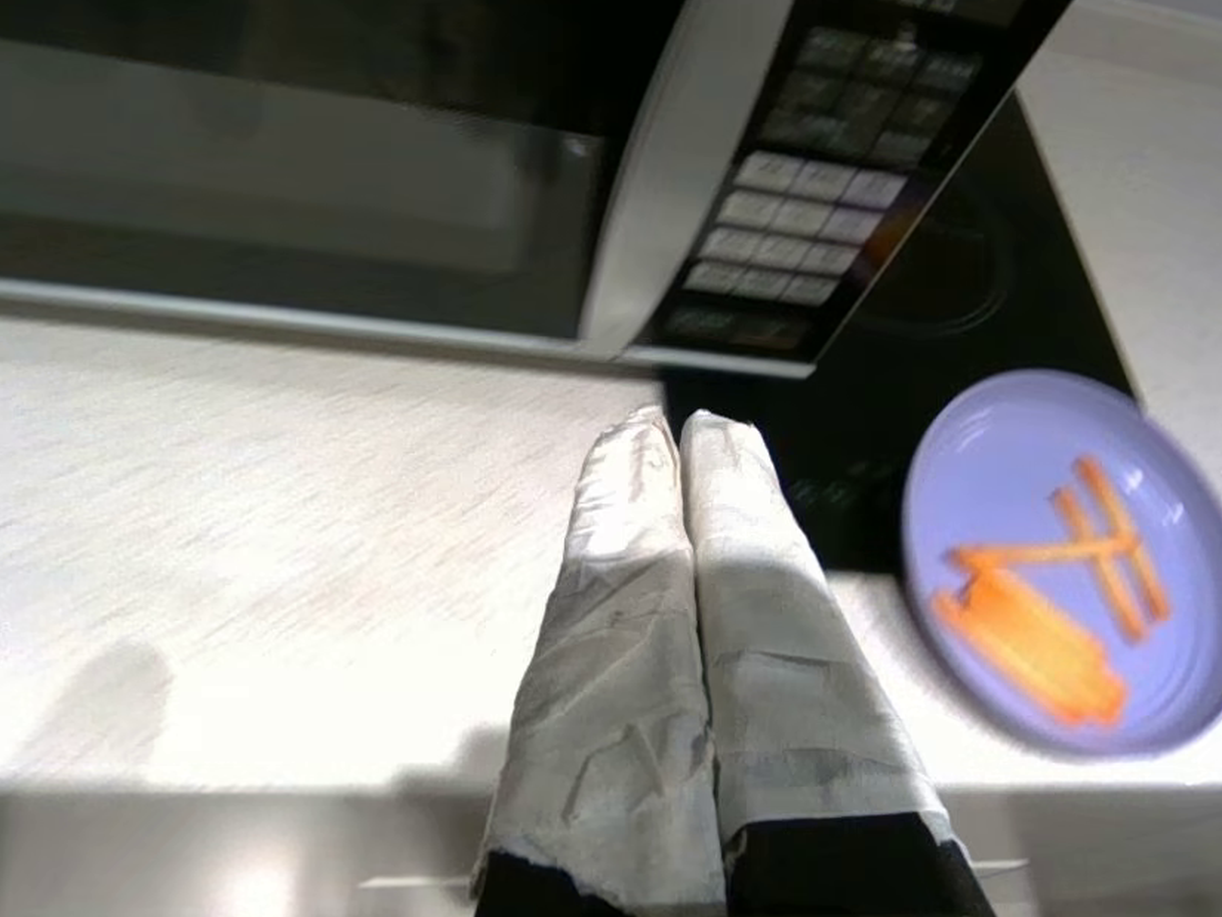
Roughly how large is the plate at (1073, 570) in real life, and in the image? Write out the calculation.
True span ≈ 19.9 cm
Edge pixels: (949, 404), (1196, 734)
Apparent span = sqrt((1196 - 949)^2 + (734 - 404)^2) = 412 px
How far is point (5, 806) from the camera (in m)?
0.34
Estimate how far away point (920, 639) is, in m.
0.47
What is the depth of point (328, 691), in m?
0.38
